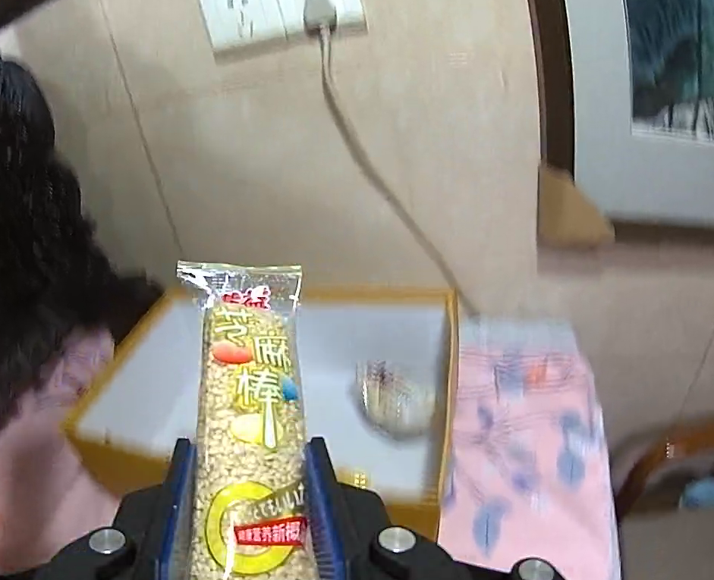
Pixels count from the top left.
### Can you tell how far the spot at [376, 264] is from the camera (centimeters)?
Around 59.7 cm

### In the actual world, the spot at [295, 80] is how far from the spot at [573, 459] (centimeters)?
Around 48.6 cm

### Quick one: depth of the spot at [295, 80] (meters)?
Around 0.481 m

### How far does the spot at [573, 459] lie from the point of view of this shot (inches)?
Around 16.0 in

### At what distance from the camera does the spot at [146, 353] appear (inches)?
Around 18.5 in

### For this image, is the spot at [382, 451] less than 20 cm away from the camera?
No

